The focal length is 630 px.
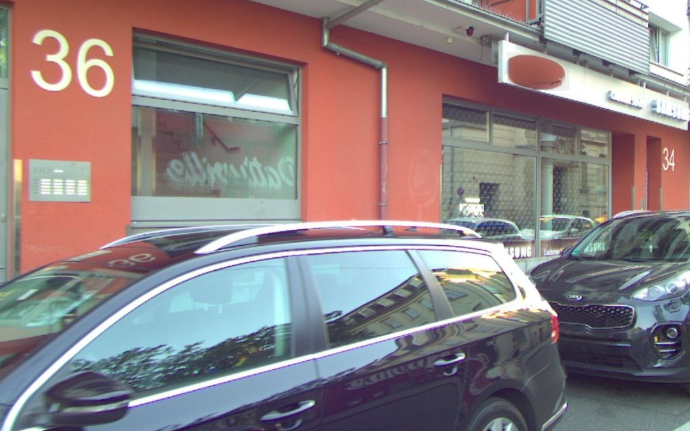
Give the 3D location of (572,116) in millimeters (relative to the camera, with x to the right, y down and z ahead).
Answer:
(4712, -1978, 13066)

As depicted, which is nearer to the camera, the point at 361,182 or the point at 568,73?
the point at 361,182

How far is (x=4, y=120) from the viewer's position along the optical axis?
605cm

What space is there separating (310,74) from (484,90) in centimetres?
383

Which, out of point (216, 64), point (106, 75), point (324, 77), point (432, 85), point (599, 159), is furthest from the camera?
point (599, 159)

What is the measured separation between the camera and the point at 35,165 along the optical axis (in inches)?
240

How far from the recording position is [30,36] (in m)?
6.08

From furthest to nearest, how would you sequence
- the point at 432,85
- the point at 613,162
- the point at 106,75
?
the point at 613,162 > the point at 432,85 > the point at 106,75

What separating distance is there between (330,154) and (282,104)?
0.91 meters

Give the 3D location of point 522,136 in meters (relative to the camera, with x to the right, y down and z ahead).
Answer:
(11.43, -4.93, 40.81)

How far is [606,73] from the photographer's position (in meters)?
11.5

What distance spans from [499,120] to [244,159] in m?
6.48

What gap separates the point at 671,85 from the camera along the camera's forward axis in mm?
13672

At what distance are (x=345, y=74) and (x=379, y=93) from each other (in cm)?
68

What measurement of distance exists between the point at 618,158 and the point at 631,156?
319 millimetres

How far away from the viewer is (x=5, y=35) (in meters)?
6.03

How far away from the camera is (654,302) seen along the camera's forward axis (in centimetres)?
515

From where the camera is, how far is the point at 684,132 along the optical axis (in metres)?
17.2

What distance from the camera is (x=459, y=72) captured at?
10.5m

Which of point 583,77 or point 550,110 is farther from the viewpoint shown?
point 550,110

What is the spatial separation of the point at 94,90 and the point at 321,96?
10.0 feet

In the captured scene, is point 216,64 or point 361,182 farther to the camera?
point 361,182

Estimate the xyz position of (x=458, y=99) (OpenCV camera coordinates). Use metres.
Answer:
(1.93, -1.89, 10.73)
